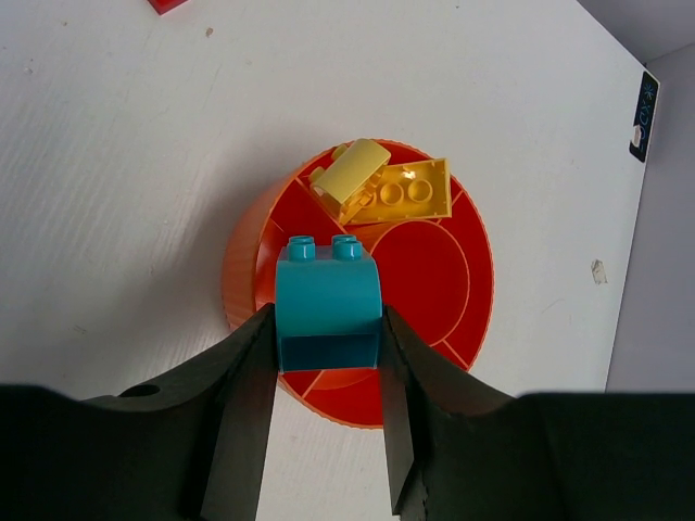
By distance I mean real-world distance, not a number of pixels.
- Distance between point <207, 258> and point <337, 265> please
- Just about 158 mm.
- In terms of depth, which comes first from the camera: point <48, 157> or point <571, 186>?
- It's point <48, 157>.
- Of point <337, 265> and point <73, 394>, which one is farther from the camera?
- Point <73, 394> is further away.
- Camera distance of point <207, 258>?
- Maybe 270 mm.
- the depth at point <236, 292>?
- That's 212 mm.
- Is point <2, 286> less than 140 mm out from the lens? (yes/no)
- no
